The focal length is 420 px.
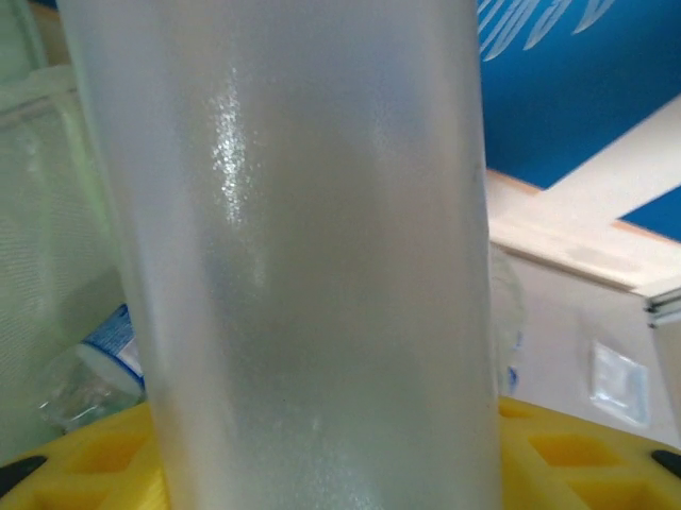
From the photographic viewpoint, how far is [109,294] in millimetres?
324

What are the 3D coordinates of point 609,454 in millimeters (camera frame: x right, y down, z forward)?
(39, 29, 60)

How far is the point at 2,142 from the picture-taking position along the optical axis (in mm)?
175

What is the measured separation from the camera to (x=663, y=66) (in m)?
0.37

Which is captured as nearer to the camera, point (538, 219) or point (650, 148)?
point (650, 148)

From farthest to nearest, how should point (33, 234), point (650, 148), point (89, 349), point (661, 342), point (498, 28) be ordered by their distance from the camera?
point (661, 342)
point (650, 148)
point (498, 28)
point (89, 349)
point (33, 234)

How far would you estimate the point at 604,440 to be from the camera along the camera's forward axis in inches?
2.44

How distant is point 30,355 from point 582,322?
690 mm

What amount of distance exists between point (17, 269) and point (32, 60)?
24.9cm

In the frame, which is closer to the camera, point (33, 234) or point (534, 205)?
point (33, 234)

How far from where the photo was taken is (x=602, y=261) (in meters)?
0.67

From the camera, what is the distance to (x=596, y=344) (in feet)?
2.06

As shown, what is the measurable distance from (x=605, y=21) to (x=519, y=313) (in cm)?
28.6

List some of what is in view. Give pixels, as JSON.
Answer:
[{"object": "frosted clear bottle", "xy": [309, 266]}]

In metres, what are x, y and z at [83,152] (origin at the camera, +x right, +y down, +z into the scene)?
(-0.129, -0.051, 0.208)

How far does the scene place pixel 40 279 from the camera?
0.792 ft

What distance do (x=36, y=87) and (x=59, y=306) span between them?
150 millimetres

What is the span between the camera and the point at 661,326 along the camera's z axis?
745 mm
